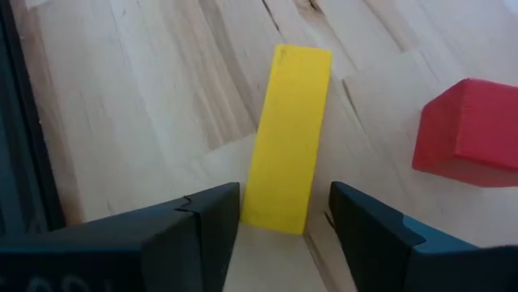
1. To set a cup at the far right of the pair in the image, next to which object should it go, the red cube at column 466, row 146 or the yellow block at column 281, row 173?
the red cube
2. Of two statements, 'the red cube at column 466, row 146 is left of the centre' and 'the red cube at column 466, row 146 is right of the centre', which is false, the second or the first?
the first
